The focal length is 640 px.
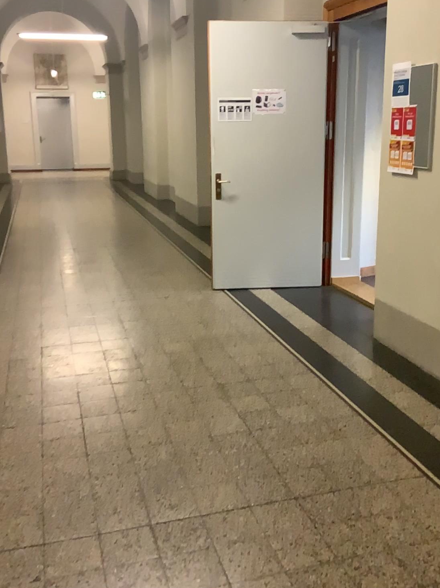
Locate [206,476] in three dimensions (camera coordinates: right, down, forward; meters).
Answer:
(-0.06, 0.80, 2.88)

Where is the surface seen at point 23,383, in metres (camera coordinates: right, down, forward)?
(-1.17, 0.53, 3.87)

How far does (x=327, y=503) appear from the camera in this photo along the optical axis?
266cm

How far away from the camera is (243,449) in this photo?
3.10 m

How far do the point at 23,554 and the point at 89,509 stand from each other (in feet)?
1.08

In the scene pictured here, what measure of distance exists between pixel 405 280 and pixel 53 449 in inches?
93.5

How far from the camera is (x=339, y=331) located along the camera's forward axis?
184 inches

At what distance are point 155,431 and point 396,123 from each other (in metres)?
2.32

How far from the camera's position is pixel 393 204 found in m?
4.10

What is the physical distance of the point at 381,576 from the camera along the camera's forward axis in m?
2.25

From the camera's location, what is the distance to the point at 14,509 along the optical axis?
264cm

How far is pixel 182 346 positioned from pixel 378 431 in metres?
1.63

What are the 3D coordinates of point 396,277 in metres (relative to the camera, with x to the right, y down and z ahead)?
(1.16, -0.11, 4.19)

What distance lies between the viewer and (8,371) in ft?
13.3

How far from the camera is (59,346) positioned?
4451mm

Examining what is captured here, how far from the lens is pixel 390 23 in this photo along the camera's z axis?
12.8 ft
